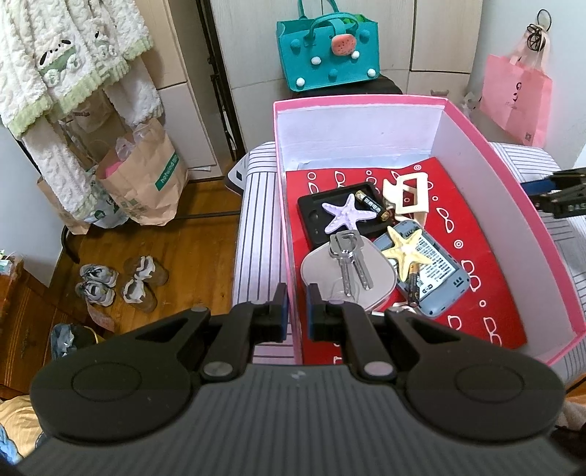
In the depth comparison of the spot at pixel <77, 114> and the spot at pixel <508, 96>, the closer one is the spot at pixel <508, 96>.
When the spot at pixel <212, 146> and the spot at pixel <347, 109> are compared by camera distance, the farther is the spot at pixel <212, 146>.
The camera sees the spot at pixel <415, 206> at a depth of 25.3 cm.
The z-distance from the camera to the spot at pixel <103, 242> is 114.4 cm.
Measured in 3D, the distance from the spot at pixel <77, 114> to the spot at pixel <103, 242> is 65.1 cm.
